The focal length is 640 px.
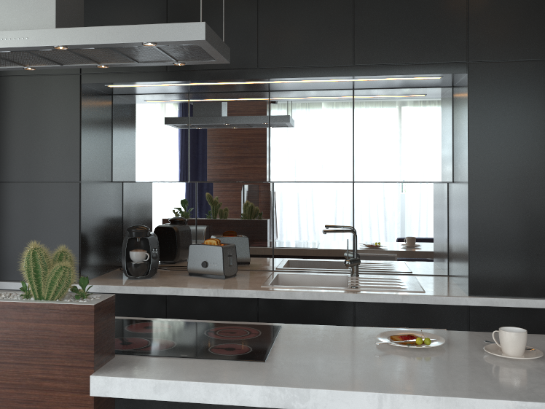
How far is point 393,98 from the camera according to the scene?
375 centimetres

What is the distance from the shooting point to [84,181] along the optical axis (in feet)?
11.7

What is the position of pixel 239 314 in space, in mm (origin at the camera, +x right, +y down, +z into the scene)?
(-177, 579, 3429)

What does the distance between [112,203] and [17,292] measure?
1.92 meters

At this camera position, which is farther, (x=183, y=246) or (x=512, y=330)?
(x=183, y=246)

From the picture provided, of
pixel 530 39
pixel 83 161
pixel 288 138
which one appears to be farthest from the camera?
pixel 288 138

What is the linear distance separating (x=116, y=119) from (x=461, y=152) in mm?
2050

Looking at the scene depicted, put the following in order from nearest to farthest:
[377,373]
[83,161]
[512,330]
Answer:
[377,373], [512,330], [83,161]

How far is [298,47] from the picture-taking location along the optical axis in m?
3.33

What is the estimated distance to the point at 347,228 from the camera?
401 centimetres

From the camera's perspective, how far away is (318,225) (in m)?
4.03

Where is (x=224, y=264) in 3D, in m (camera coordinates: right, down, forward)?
(-0.28, 0.34, 3.72)

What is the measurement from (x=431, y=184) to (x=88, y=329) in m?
2.56

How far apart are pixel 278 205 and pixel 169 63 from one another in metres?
1.72

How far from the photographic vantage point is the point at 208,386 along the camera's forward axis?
1.86 m

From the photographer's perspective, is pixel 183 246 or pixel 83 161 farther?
pixel 183 246

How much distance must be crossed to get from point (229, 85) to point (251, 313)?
4.15ft

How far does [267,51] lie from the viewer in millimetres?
3354

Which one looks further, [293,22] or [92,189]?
[92,189]

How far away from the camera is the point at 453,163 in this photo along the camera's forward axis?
372cm

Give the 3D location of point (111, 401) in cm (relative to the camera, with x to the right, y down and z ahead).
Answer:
(-52, 63, 208)

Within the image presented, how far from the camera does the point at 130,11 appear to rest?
3436 mm

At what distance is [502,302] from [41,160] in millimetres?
2530
